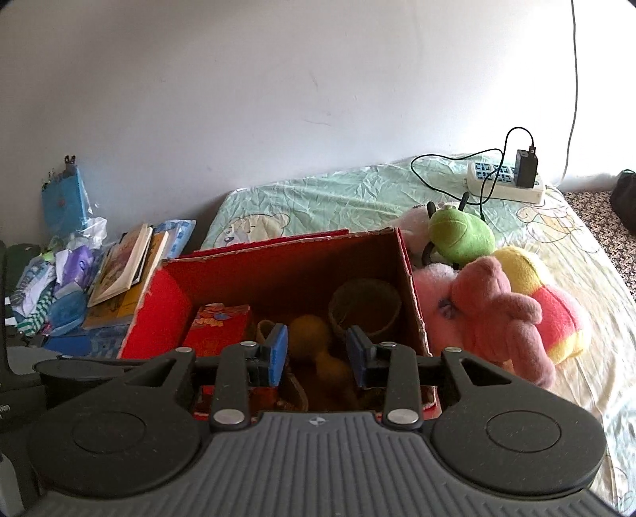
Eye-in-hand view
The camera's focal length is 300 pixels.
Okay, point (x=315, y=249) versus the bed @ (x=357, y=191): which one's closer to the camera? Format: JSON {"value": "point (x=315, y=249)"}
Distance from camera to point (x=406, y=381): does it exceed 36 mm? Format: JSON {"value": true}
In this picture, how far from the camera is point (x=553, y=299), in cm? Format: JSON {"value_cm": 22.5}
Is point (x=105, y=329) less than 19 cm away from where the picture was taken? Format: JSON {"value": false}
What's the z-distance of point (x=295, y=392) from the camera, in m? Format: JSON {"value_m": 0.272}
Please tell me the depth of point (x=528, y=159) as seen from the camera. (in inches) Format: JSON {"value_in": 15.2}
